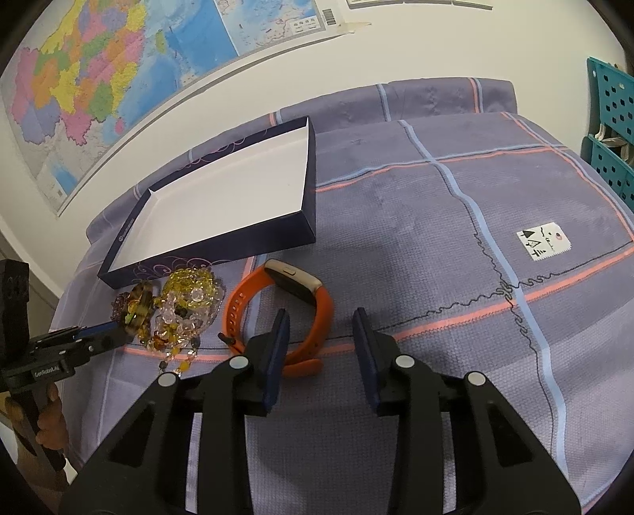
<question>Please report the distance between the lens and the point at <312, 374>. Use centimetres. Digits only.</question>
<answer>11.5</answer>
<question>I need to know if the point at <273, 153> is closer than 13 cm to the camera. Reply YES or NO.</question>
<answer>NO</answer>
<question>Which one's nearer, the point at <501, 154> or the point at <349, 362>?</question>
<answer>point at <349, 362></answer>
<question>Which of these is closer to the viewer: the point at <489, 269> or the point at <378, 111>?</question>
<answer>point at <489, 269></answer>
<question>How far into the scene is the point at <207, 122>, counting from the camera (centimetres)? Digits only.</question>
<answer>34.2</answer>
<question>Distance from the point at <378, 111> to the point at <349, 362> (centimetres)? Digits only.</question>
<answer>34.5</answer>
